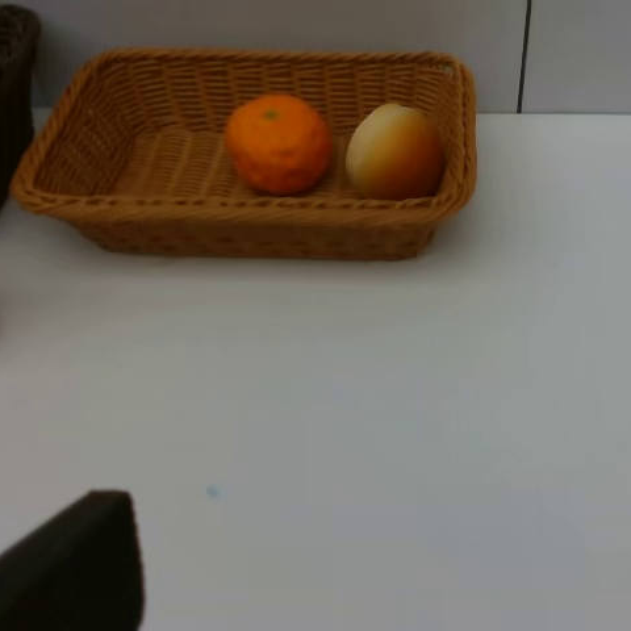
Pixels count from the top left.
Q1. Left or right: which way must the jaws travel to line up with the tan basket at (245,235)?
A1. left

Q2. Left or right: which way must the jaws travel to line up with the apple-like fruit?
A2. left

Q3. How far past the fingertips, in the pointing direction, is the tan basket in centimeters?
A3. about 41.2 cm

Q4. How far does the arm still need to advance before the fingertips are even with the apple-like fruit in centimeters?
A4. about 42.9 cm

